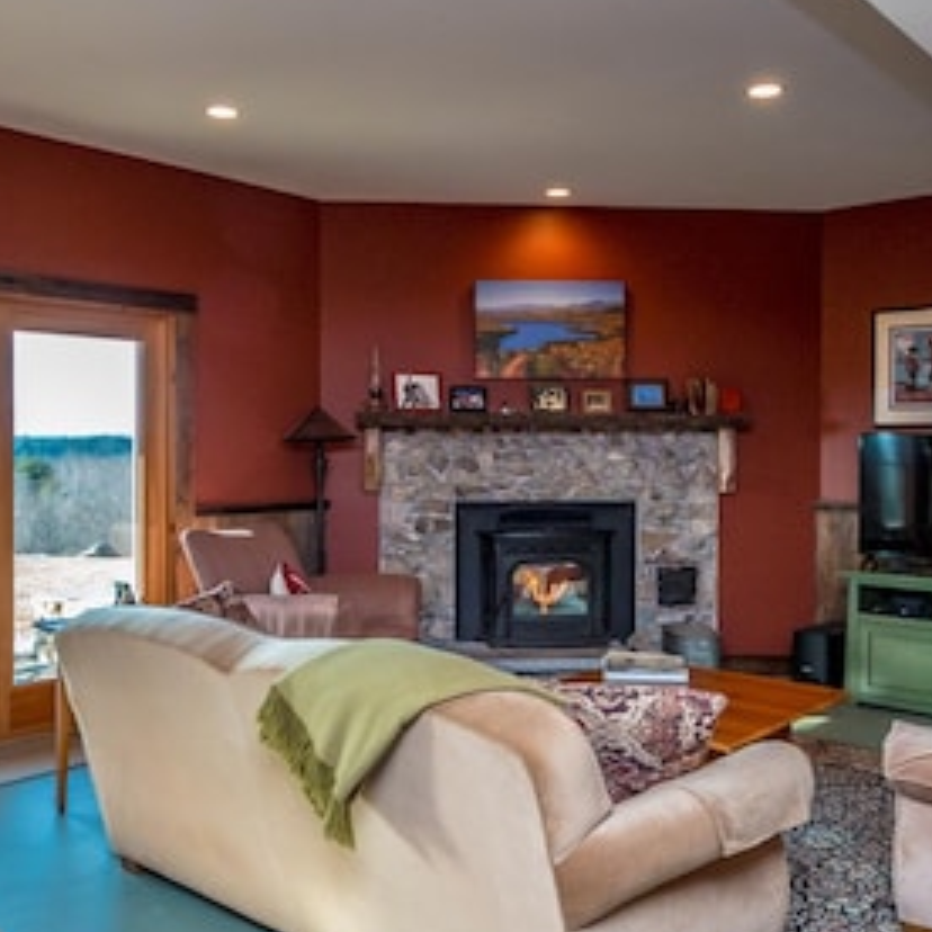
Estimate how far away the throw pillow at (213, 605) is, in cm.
414.8
